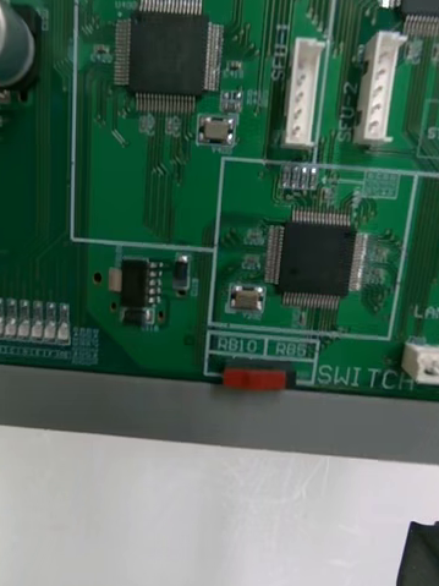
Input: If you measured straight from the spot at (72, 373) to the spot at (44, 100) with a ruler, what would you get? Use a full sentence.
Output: The distance of the spot at (72, 373) from the spot at (44, 100) is about 0.039 m.
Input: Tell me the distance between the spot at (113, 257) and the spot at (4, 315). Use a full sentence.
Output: The distance from the spot at (113, 257) to the spot at (4, 315) is 0.019 m.
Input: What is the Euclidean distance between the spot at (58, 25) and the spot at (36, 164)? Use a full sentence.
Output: A straight line from the spot at (58, 25) to the spot at (36, 164) would be 0.018 m long.
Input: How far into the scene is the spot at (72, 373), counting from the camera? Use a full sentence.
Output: The spot at (72, 373) appears at a camera distance of 0.072 m.
